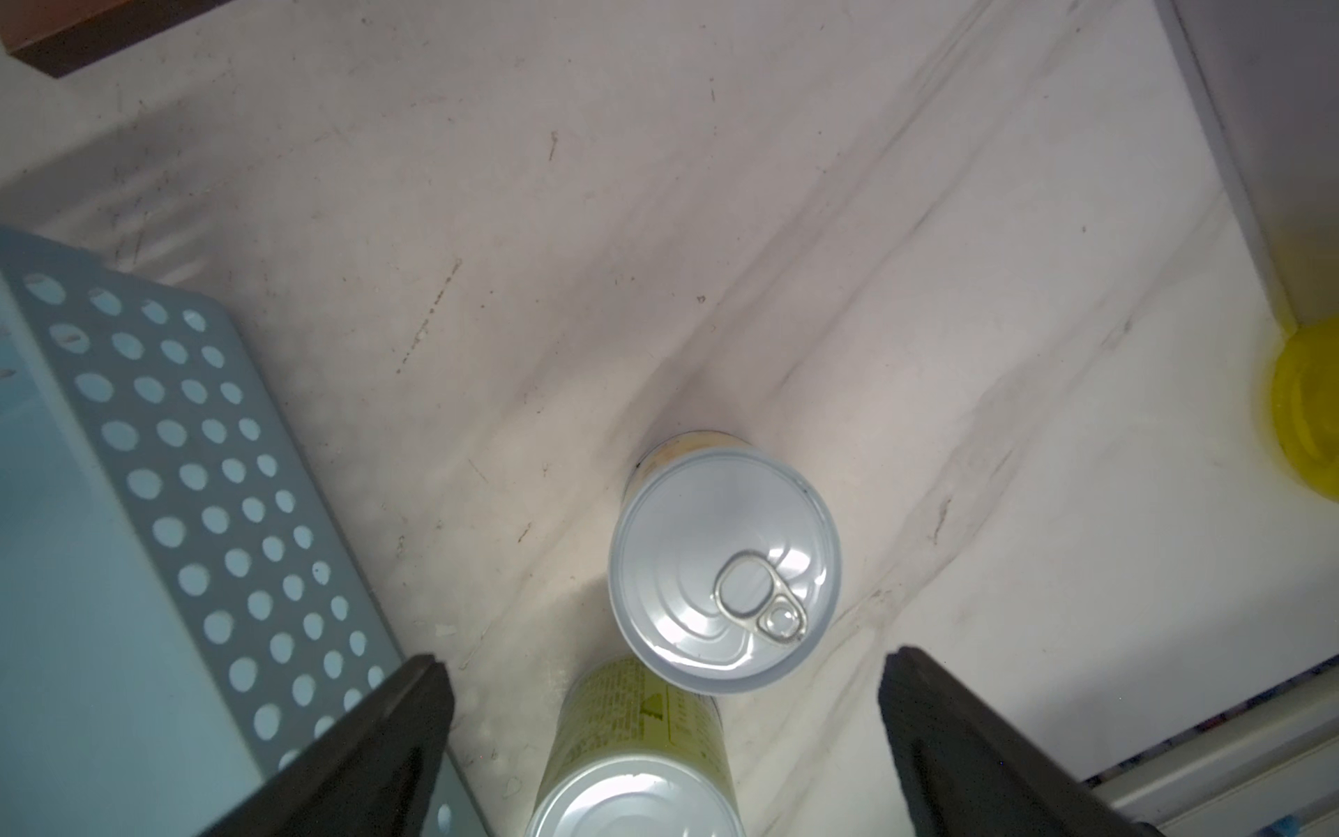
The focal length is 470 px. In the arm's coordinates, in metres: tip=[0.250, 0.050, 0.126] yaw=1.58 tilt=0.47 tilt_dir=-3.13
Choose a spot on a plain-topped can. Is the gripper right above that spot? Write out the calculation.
Plain-topped can: pixel (727, 550)
Spot straight below the gripper: (664, 578)
Error right in the picture ≈ 0.020 m
Error up in the picture ≈ 0.009 m
Picture right, in the arm's axes = (cos(yaw), sin(yaw)) = (cos(1.58), sin(1.58)) = (-0.009, 1.000)
Picture up, in the arm's axes = (-sin(yaw), cos(yaw)) = (-1.000, -0.009)
Move = error right · picture right + error up · picture up = 0.020 · (-0.009, 1.000) + 0.009 · (-1.000, -0.009) = (-0.009, 0.020) m
Target = tip + move = (0.250, 0.050) + (-0.009, 0.020) = (0.241, 0.070) m
Length of the move = √((-0.009)² + 0.020²) = 0.022 m
Lined up (within 0.02 m)? 0.022 ≥ 0.02, so no
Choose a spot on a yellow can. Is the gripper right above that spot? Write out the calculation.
Yellow can: pixel (639, 768)
Spot straight below the gripper: (664, 578)
Error right in the picture ≈ -0.009 m
Error up in the picture ≈ -0.057 m
Picture right, in the arm's axes = (cos(yaw), sin(yaw)) = (cos(1.58), sin(1.58)) = (-0.009, 1.000)
Picture up, in the arm's axes = (-sin(yaw), cos(yaw)) = (-1.000, -0.009)
Move = error right · picture right + error up · picture up = -0.009 · (-0.009, 1.000) + (-0.057) · (-1.000, -0.009) = (0.057, -0.008) m
Target = tip + move = (0.250, 0.050) + (0.057, -0.008) = (0.307, 0.042) m
Length of the move = √(0.057² + (-0.008)²) = 0.058 m
Lined up (within 0.02 m)? 0.058 ≥ 0.02, so no
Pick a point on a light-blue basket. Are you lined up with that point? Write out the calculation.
Light-blue basket: pixel (197, 637)
Spot straight below the gripper: (664, 578)
Error right in the picture ≈ -0.127 m
Error up in the picture ≈ -0.008 m
Picture right, in the arm's axes = (cos(yaw), sin(yaw)) = (cos(1.58), sin(1.58)) = (-0.009, 1.000)
Picture up, in the arm's axes = (-sin(yaw), cos(yaw)) = (-1.000, -0.009)
Move = error right · picture right + error up · picture up = -0.127 · (-0.009, 1.000) + (-0.008) · (-1.000, -0.009) = (0.009, -0.127) m
Target = tip + move = (0.250, 0.050) + (0.009, -0.127) = (0.259, -0.077) m
Length of the move = √(0.009² + (-0.127)²) = 0.127 m
Lined up (within 0.02 m)? 0.127 ≥ 0.02, so no
